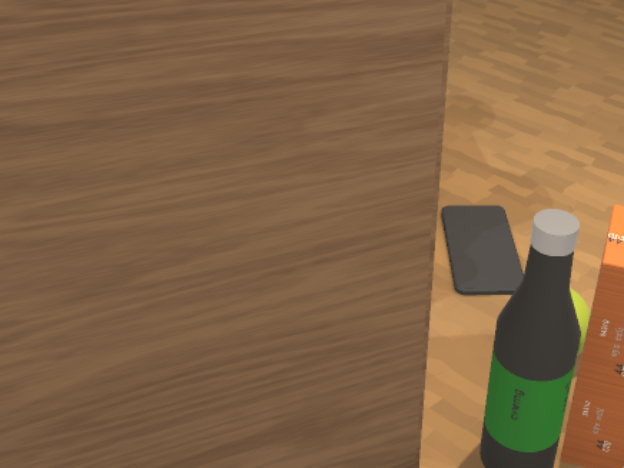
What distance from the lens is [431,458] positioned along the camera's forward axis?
67.6cm

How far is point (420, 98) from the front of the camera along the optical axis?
44.3cm

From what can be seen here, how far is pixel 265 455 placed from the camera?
1.845 ft

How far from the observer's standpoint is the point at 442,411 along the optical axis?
28.12 inches

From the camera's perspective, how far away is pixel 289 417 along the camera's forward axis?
1.803 feet

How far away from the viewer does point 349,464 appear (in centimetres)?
59.9

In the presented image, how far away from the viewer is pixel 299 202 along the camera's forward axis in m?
0.46

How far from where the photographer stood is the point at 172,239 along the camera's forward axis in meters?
0.44
